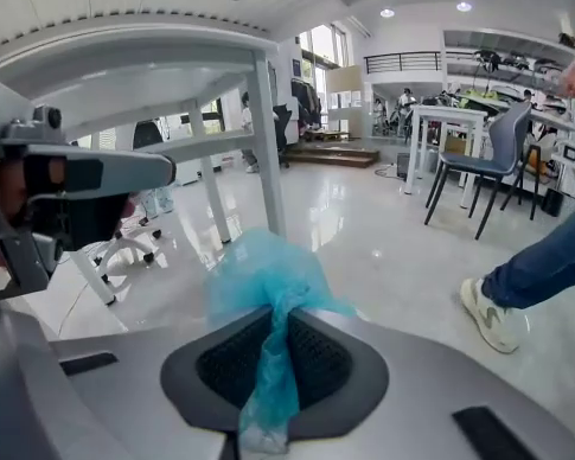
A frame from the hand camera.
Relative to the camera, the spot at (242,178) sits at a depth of 8 feet.
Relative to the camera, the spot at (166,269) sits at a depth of 3 feet.
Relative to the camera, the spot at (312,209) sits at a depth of 4 feet.
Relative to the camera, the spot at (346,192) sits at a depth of 5 feet.
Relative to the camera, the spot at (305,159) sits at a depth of 10 feet.
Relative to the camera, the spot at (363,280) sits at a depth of 2 feet.
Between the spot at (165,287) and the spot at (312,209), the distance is 4 feet.
